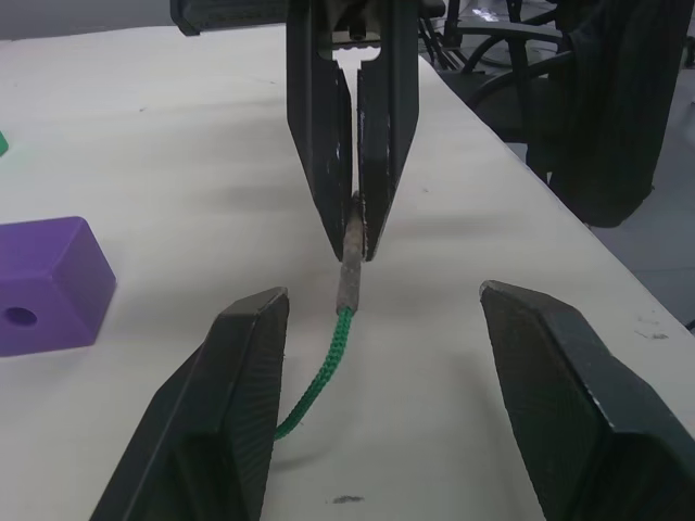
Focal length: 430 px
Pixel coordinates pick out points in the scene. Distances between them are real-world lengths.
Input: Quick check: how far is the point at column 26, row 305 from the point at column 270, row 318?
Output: 84 millimetres
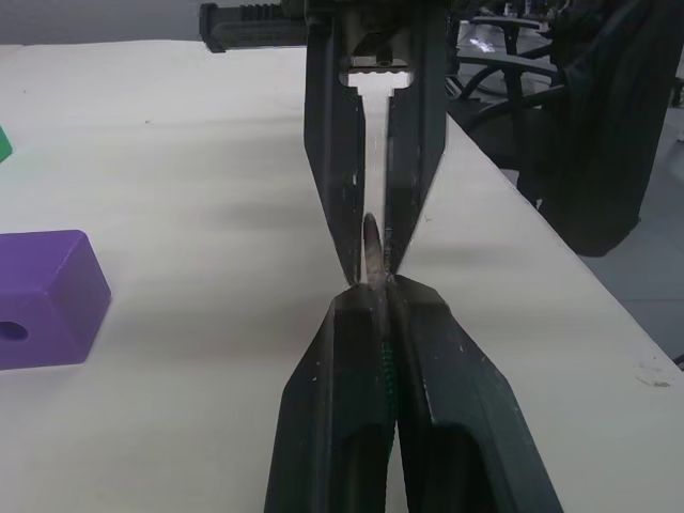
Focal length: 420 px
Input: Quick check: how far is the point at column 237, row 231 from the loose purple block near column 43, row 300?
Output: 82 millimetres
